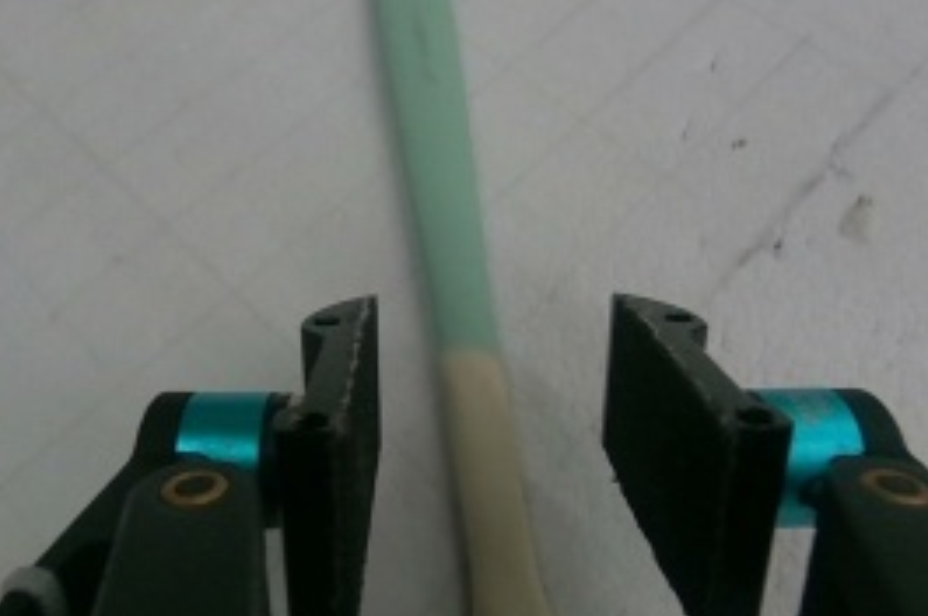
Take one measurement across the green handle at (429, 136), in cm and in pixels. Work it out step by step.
Actual span: about 1.3 cm
Opposite edges: (402, 142), (467, 130)
Apparent span = sqrt((467 - 402)^2 + (142 - 130)^2) = 66 px
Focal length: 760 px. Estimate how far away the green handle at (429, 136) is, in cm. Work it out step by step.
Depth = focal length * actual span / apparent span = 760 * 1.3 / 66 = 15.0 cm
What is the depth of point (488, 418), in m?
0.122
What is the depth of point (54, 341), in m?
0.130
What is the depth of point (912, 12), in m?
0.162
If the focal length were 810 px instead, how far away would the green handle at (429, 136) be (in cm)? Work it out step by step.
Depth = focal length * actual span / apparent span = 810 * 1.3 / 66 = 16.0 cm
